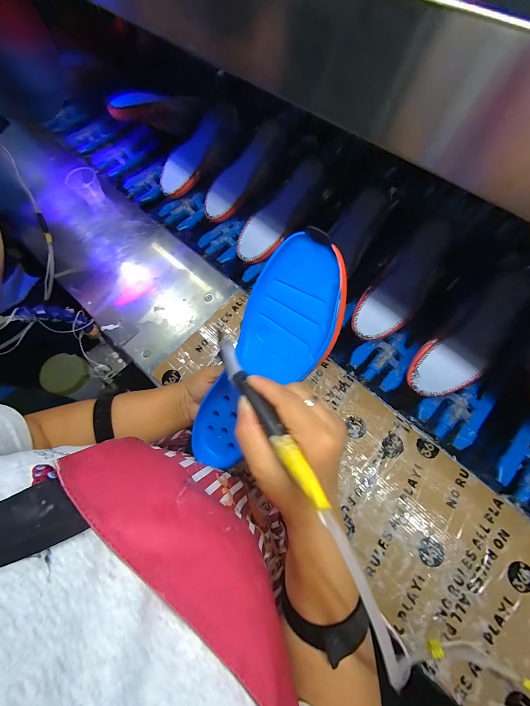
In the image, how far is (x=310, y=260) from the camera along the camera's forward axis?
0.274 metres

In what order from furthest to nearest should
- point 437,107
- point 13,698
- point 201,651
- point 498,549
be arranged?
point 437,107
point 498,549
point 201,651
point 13,698

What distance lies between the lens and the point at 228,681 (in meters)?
0.152

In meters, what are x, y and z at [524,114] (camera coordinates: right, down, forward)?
(0.395, -0.362, 0.426)

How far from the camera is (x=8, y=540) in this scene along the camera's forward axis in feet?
0.460

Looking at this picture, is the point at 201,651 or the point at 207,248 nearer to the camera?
the point at 201,651

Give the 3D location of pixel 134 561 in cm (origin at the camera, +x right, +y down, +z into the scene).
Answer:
(-7.8, 12.4, 16.6)

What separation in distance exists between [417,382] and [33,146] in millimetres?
1178

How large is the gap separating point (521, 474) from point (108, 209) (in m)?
0.947

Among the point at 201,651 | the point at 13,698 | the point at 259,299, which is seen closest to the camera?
the point at 13,698

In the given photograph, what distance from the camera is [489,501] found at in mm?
395

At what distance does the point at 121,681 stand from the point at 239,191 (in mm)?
705

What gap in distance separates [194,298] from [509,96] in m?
0.585

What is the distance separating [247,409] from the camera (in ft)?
0.697

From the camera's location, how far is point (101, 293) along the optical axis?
21.96 inches

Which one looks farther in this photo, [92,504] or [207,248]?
[207,248]

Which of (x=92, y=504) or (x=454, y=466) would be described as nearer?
(x=92, y=504)

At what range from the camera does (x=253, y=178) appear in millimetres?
614

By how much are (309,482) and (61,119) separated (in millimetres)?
1128

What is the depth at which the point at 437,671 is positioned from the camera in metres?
0.338

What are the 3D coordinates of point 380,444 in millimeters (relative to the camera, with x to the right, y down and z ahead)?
(175, 139, 426)

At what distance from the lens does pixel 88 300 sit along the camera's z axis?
1.810ft

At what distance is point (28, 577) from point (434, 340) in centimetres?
53.2
